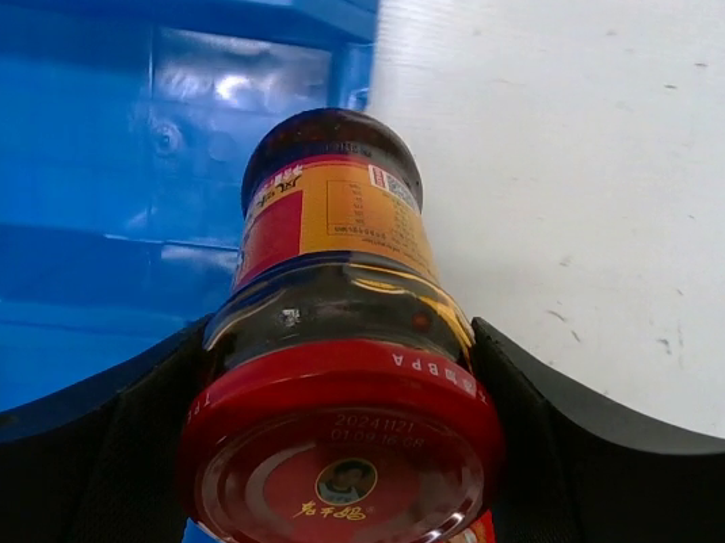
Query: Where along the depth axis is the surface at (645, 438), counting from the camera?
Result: The distance between the lens and the surface at (645, 438) is 6.9 cm.
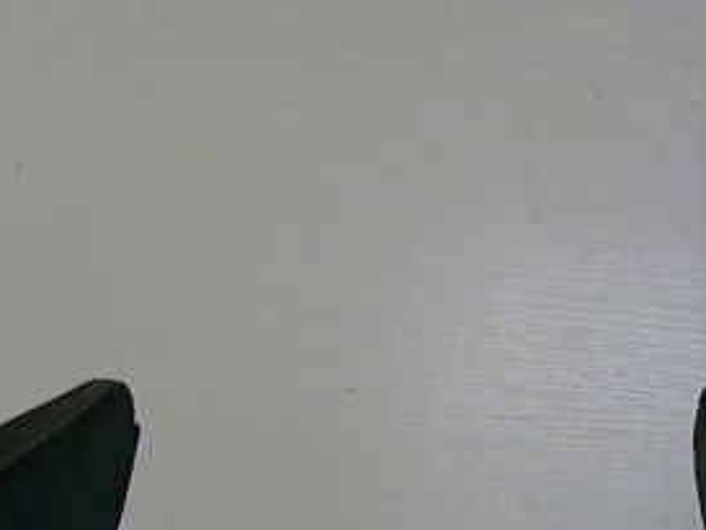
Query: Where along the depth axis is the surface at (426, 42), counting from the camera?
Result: The distance between the lens and the surface at (426, 42) is 47.5 cm.
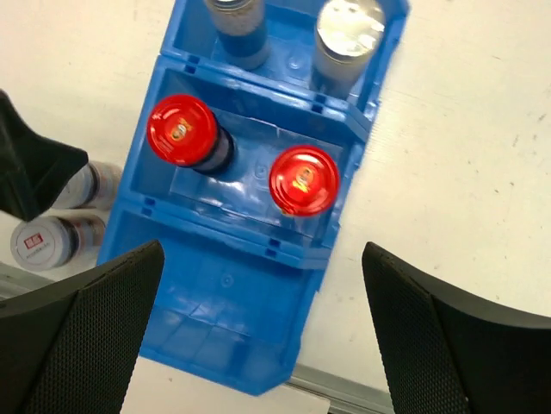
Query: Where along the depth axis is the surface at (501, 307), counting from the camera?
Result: The distance between the lens and the surface at (501, 307) is 8.1 cm.
